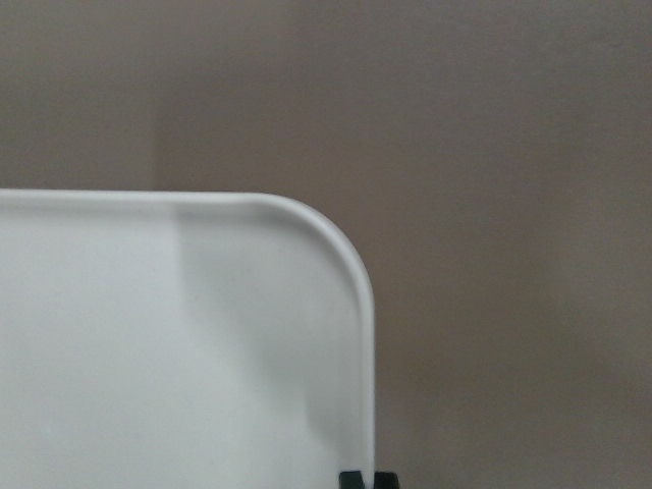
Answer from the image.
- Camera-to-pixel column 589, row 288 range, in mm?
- 246 millimeters.
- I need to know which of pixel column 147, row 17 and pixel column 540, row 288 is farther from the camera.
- Pixel column 147, row 17.
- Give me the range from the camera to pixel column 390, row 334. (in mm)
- 282 millimeters.
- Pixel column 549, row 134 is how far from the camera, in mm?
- 240 millimeters.
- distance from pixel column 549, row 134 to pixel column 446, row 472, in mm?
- 204 millimeters.
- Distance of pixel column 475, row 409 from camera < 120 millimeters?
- No.
